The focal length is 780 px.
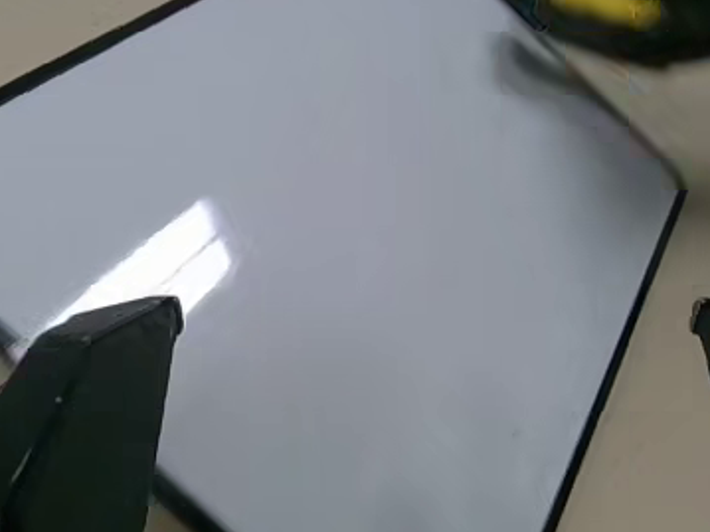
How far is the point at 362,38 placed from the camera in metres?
0.322

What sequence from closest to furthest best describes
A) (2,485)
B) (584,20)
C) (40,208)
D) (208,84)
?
(2,485) → (40,208) → (208,84) → (584,20)

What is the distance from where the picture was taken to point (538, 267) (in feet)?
1.012

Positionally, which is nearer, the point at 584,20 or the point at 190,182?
the point at 190,182

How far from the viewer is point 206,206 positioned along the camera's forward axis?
23.9 centimetres

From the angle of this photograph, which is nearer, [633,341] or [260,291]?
[260,291]

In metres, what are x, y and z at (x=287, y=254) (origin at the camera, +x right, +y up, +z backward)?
(-0.021, 0.004, -0.246)

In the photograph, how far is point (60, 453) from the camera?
67 mm

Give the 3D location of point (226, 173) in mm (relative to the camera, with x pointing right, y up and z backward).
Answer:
(-41, 30, -249)

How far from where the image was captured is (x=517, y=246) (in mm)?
308

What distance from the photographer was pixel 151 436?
92 mm

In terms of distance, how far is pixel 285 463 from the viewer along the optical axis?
8.27 inches

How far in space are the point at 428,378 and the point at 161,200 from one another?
0.328 feet

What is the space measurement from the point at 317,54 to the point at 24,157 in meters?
0.127

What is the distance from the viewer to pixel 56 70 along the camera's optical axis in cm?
23.6

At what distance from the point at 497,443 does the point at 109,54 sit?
0.177 meters

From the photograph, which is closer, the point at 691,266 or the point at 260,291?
the point at 260,291

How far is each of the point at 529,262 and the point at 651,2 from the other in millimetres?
125

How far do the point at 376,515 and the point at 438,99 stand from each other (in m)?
0.181

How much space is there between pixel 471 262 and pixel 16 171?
15.8 cm

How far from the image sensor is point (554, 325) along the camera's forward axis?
296 mm

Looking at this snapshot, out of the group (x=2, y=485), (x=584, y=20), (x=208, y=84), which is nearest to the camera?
(x=2, y=485)

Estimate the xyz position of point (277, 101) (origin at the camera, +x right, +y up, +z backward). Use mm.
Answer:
(-27, 58, -277)
